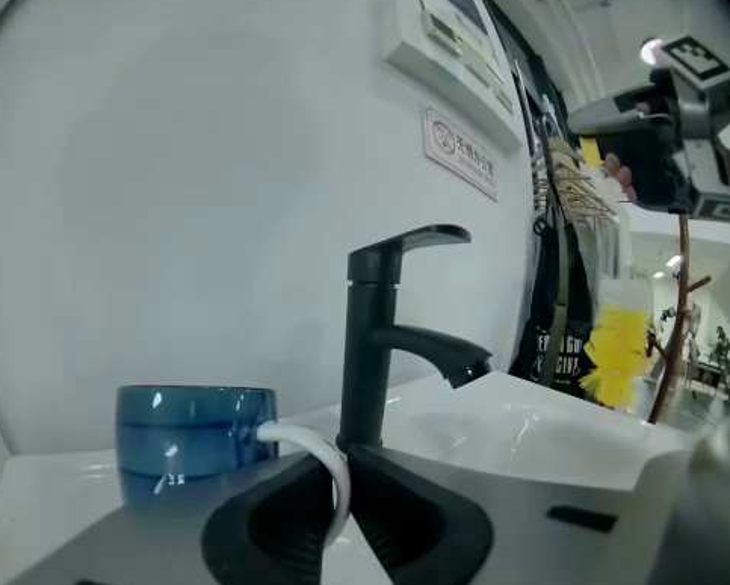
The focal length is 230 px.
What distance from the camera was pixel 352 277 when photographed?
18.4 cm

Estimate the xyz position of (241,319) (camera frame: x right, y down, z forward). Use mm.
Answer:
(-127, 25, 213)

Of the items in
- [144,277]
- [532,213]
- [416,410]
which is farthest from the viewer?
[532,213]

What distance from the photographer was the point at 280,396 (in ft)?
0.776

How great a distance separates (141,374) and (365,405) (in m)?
0.223

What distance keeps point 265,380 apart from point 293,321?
7.5 centimetres

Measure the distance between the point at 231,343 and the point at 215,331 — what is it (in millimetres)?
22

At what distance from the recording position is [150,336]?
160 mm

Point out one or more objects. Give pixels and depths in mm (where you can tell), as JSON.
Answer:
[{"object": "blue cup", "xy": [194, 428]}, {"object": "black faucet", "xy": [380, 340], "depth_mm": 172}]

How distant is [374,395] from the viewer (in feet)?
0.583

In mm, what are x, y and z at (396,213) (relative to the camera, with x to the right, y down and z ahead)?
(47, -114, 331)

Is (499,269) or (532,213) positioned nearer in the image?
(499,269)

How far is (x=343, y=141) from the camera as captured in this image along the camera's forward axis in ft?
0.910

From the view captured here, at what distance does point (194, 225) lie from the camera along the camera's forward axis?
0.604ft

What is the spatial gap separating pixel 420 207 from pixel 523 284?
395 millimetres

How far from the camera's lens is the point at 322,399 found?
0.269 metres

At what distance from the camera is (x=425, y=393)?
31.6 cm

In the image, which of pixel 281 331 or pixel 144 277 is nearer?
pixel 144 277
